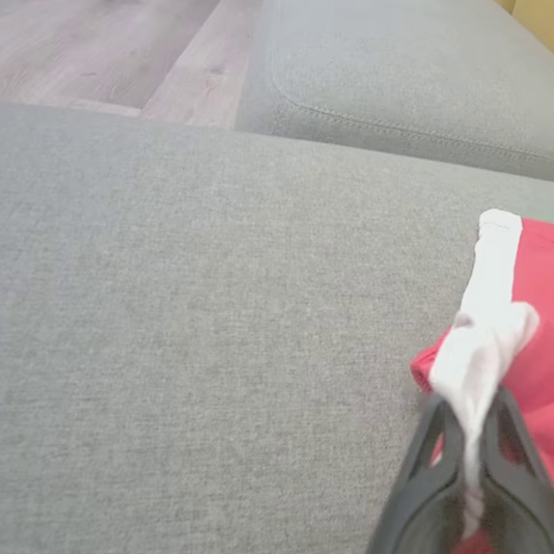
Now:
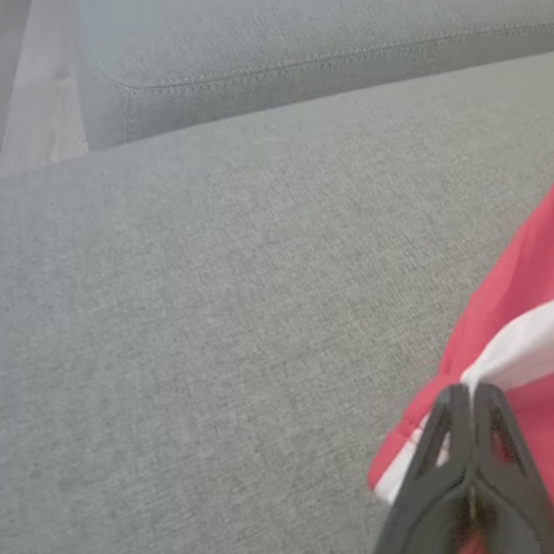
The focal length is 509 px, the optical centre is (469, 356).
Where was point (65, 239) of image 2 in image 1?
[230, 176]
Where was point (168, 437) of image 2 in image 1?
[264, 306]
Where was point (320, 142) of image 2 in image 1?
[419, 184]
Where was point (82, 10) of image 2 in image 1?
[273, 36]
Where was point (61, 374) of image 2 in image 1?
[207, 248]
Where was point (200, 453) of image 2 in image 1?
[281, 322]
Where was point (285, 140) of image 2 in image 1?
[396, 175]
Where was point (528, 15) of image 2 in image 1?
out of view
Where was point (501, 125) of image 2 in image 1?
[548, 220]
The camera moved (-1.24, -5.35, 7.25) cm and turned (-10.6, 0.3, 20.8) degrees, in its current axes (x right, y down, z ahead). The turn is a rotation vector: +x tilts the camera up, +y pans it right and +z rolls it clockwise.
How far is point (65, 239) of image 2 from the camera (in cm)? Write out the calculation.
In image 1: (230, 176)
Lens distortion: too large to triangulate
Depth by eye ≈ 21.4 cm
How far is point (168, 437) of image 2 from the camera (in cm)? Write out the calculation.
In image 1: (264, 306)
Lens distortion: small
With the camera's turn undone = (264, 306) rotated by (10.6, -0.3, -20.8) degrees = (235, 290)
Parallax in y = 290 - 437 = -147 px
Pixels from centre = 290 - 356 = -66 px
Depth = (focal length × move down - pixels from centre × move ahead) / parallax = (509 × (-5.35) - (-66) × 7.25) / (-147) = (-2723.15 - (-478.5)) / (-147) = -2244.65 / (-147) = 15.3 cm
